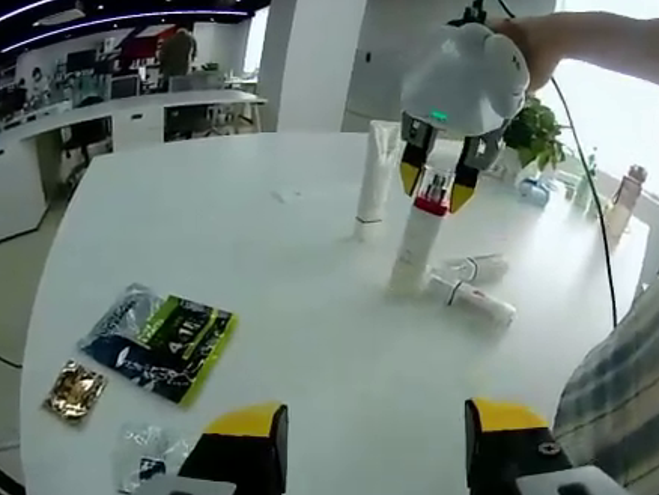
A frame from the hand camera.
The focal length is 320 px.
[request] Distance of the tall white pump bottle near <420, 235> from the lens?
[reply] 339 millimeters
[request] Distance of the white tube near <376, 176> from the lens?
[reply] 441 millimeters
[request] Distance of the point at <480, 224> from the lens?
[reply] 613 millimeters
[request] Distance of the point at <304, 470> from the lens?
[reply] 192 millimeters
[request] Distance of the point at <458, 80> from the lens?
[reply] 155 millimeters
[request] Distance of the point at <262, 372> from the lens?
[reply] 268 millimeters
